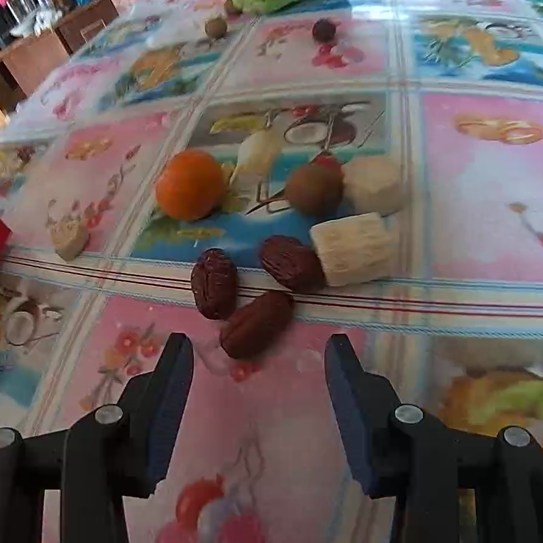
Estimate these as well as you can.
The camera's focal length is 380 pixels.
**Regardless of distance from the camera, which is larger, the orange fruit at [189, 186] or the brown round fruit at [315, 189]?**
the orange fruit

**To get to the orange fruit at [189, 186], must the brown round fruit at [315, 189] move right or left in the picture?**
left

**Does the brown nut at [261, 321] need to move down or up in the image so that it reaches the orange fruit at [189, 186]?**
up

**If the robot picked up the brown round fruit at [315, 189], which way would it have to carry it in the image to reach the brown nut, down or up?**
down

**For grasp planning: is the width of the brown nut less than 3 cm? Write 1 for yes and 0 for no.**
1

